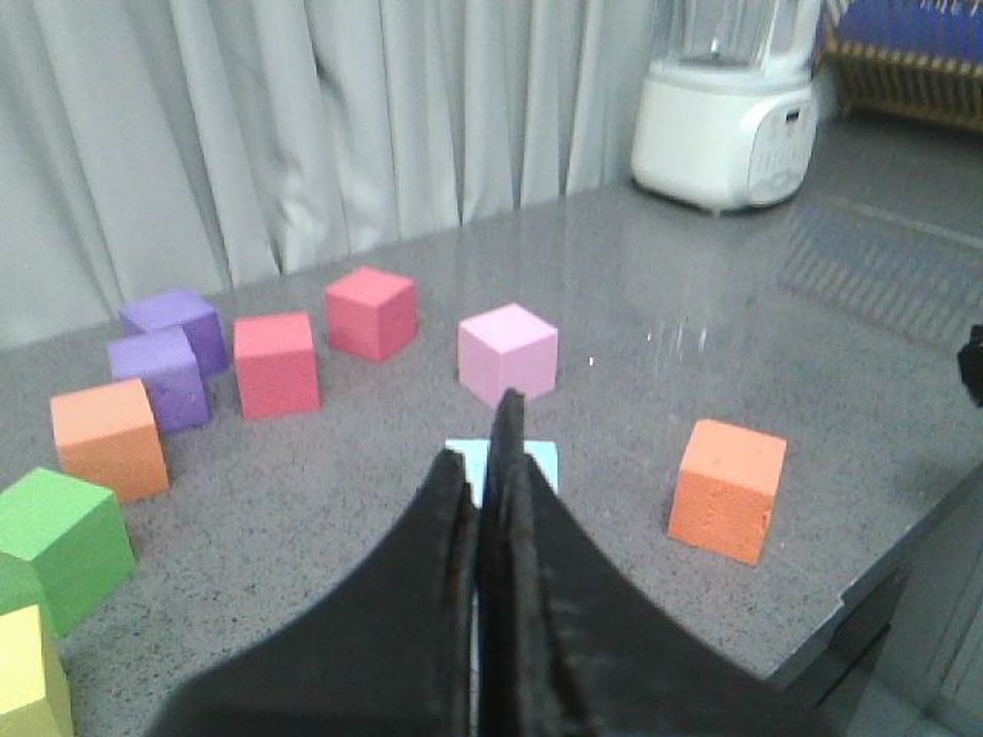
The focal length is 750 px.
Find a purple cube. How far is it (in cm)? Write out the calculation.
Location: (158, 356)
Edge pixels: (146, 334), (171, 431)
Span in the image = sqrt((171 - 146)**2 + (431 - 334)**2) = 100 px
Actual span ~ 8.0 cm
Depth = focal length * actual span / span in the image = 750 * 8.0 / 100 = 60.0 cm
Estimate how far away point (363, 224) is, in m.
0.907
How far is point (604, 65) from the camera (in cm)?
104.2
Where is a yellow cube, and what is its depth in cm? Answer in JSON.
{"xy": [42, 691], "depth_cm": 33.5}
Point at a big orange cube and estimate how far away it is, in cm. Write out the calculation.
Location: (731, 464)
Edge pixels: (711, 551), (742, 427)
Span in the image = sqrt((742 - 711)**2 + (551 - 427)**2) = 128 px
Actual span ~ 8.5 cm
Depth = focal length * actual span / span in the image = 750 * 8.5 / 128 = 49.8 cm
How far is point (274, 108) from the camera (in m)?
0.783
